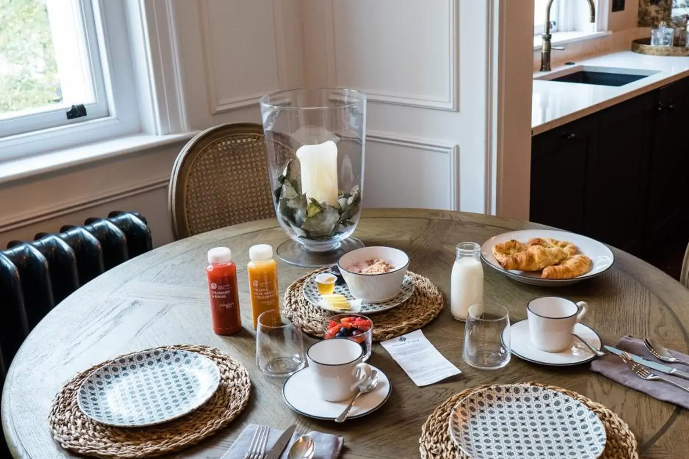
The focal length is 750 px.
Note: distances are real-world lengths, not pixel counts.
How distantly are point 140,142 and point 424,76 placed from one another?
886 millimetres

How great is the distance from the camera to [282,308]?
139cm

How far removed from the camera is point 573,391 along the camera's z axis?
1.09 meters

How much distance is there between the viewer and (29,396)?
3.80ft

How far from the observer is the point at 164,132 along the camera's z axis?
231 cm

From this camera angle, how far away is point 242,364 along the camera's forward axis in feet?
3.99

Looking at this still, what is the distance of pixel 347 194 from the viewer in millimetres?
1572

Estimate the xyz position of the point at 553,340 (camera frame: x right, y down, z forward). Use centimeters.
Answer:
(33, 18, 118)

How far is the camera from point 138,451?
1.00m

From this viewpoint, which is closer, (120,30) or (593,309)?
(593,309)

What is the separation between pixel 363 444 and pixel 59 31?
1.68 metres

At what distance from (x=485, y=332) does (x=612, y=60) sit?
285 centimetres

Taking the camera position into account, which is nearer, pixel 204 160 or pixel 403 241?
pixel 403 241

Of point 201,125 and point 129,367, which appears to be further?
point 201,125

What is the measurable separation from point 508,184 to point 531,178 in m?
0.22

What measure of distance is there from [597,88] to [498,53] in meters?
1.02

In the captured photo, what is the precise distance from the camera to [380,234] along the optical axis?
174 cm

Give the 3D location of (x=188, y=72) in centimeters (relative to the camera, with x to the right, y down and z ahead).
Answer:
(-47, -47, 232)

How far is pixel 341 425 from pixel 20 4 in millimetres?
1614

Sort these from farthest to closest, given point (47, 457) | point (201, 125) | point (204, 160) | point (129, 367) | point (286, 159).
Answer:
point (201, 125) > point (204, 160) > point (286, 159) > point (129, 367) > point (47, 457)

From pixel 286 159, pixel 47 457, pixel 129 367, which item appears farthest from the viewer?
pixel 286 159

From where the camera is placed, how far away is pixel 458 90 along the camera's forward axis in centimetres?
228

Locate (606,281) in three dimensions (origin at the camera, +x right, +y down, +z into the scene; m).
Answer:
(0.51, 0.10, 1.43)
